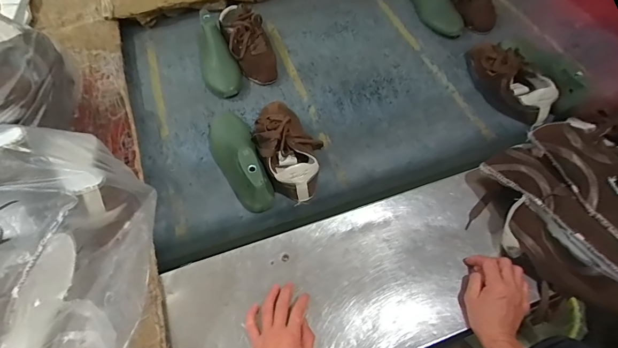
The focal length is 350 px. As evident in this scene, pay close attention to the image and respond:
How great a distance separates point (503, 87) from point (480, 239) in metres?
0.329

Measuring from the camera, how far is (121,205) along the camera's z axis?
50.8 cm

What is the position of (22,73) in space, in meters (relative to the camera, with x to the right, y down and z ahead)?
(-0.467, -0.163, 0.576)

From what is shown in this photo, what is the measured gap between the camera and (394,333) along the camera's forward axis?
0.520 m

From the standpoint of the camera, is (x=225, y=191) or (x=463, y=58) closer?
(x=225, y=191)

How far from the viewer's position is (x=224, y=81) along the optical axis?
2.622ft

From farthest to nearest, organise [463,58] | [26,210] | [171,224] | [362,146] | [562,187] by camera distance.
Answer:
[463,58] → [362,146] → [171,224] → [562,187] → [26,210]

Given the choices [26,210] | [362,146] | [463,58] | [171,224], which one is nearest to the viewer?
[26,210]

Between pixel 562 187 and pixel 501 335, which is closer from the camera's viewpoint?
pixel 501 335

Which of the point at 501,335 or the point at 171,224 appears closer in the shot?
the point at 501,335

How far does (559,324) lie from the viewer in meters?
0.912

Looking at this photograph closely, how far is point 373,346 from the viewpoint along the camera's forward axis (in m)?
0.507

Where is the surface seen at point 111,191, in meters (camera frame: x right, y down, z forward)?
(-0.269, 0.024, 0.483)

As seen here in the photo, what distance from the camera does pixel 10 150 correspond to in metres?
0.439

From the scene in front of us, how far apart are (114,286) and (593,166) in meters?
0.709

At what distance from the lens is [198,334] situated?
52.5cm

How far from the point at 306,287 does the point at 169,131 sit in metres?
0.446

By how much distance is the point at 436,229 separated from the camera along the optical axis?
23.69 inches

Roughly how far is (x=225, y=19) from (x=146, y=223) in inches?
21.92

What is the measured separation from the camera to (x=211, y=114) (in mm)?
783

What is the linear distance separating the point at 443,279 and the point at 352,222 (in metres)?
0.169

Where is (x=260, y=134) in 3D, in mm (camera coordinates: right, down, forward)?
(-92, -75, 671)

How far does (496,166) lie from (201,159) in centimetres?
54.7
